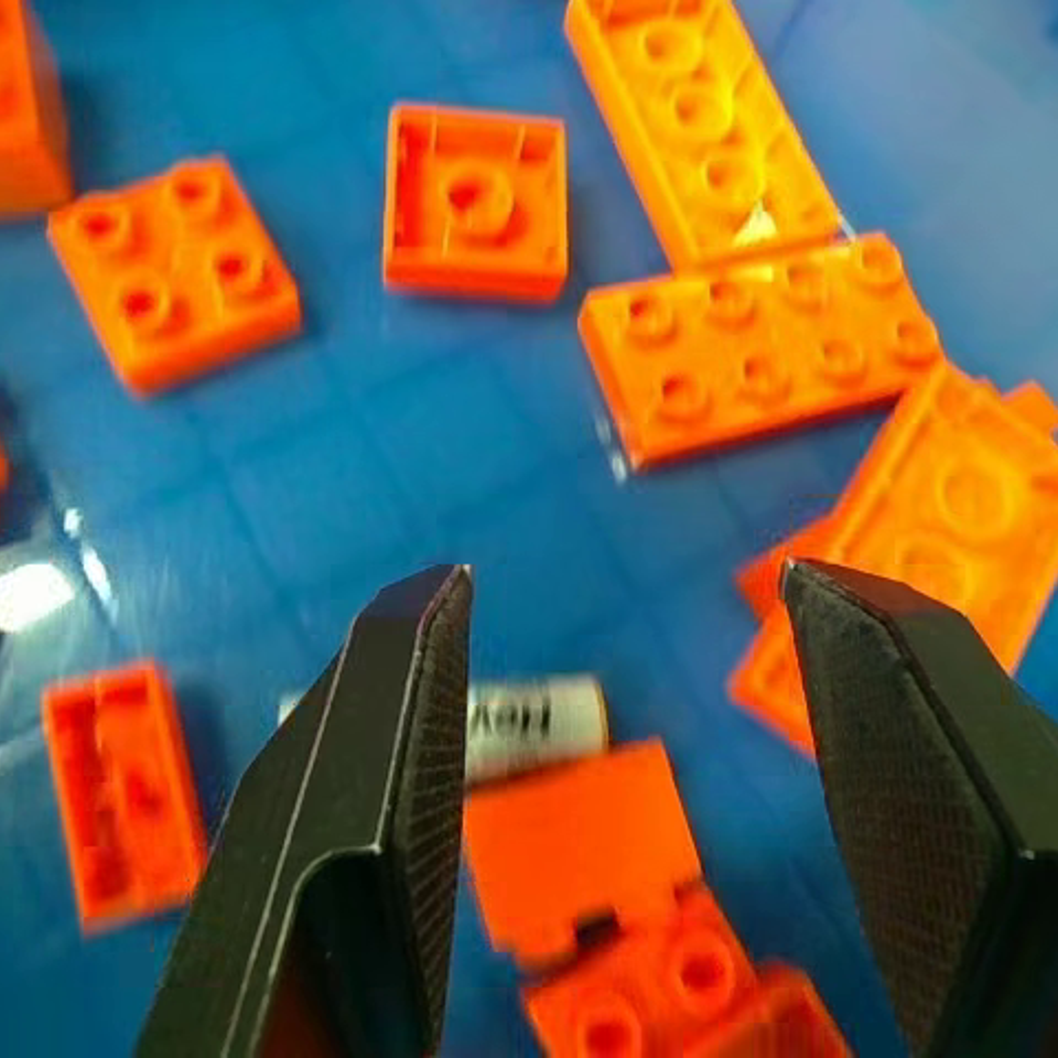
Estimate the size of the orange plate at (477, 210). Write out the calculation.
True span ≈ 3.3 cm
Edge pixels: (471, 293), (485, 113)
Span in pixels = √((485 - 471)² + (293 - 113)²) = 181 px
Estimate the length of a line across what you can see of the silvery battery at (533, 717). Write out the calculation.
True span ≈ 1.2 cm
Edge pixels: (531, 682), (538, 766)
Span in pixels = √((538 - 531)² + (766 - 682)²) = 84 px
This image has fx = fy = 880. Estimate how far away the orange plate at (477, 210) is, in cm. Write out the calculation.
Distance = focal length × true span / span in pixels = 880 × 3.3 / 181 = 16.0 cm
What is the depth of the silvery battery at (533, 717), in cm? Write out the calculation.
Distance = focal length × true span / span in pixels = 880 × 1.2 / 84 = 12.6 cm
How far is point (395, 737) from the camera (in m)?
0.068
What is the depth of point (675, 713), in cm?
14.1
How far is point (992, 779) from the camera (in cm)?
6.3
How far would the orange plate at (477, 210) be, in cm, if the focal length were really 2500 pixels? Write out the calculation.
Distance = focal length × true span / span in pixels = 2500 × 3.3 / 181 = 45.6 cm
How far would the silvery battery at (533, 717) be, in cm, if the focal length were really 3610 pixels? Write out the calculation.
Distance = focal length × true span / span in pixels = 3610 × 1.2 / 84 = 51.6 cm
